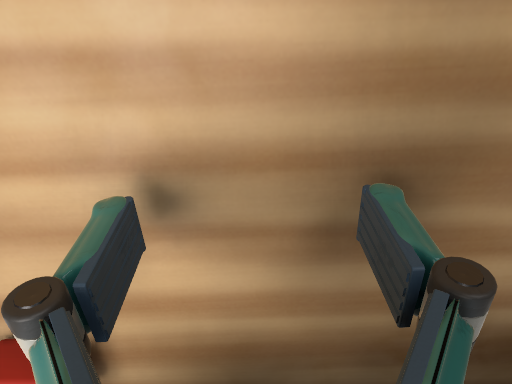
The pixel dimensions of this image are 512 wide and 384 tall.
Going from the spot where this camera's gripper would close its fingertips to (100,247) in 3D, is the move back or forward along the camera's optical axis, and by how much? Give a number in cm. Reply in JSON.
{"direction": "back", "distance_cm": 2.6}

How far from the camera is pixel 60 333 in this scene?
84 millimetres

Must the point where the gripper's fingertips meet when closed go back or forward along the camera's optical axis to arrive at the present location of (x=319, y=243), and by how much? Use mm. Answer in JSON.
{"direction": "forward", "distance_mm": 34}

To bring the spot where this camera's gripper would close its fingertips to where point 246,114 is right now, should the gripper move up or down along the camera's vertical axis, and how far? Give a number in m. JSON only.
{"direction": "up", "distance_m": 0.041}

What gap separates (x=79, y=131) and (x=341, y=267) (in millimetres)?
128

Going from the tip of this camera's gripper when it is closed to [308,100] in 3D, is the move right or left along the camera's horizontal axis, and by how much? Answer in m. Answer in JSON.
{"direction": "right", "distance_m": 0.021}

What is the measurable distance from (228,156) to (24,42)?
7.8 cm

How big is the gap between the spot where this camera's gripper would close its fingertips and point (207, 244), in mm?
40

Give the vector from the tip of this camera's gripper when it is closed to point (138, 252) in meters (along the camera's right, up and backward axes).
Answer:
(-0.041, -0.010, 0.000)

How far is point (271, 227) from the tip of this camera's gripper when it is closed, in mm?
30

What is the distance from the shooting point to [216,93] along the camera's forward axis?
132 millimetres

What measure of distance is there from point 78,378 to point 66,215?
0.324 ft

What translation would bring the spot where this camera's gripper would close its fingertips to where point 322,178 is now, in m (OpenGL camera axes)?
(0.030, 0.018, -0.015)

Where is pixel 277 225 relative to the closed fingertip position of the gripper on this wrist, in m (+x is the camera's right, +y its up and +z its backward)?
(0.012, -0.003, -0.028)

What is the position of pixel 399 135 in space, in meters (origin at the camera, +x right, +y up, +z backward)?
(0.055, 0.022, -0.142)

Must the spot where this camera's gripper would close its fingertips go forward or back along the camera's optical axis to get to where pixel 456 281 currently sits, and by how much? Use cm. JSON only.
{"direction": "back", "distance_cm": 4.5}

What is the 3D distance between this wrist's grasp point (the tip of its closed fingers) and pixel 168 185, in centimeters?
4.0

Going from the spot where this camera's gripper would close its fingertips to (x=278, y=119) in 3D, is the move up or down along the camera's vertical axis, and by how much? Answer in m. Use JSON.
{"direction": "up", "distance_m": 0.039}

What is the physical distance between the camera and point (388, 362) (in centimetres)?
21.9

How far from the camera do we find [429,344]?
0.255 feet
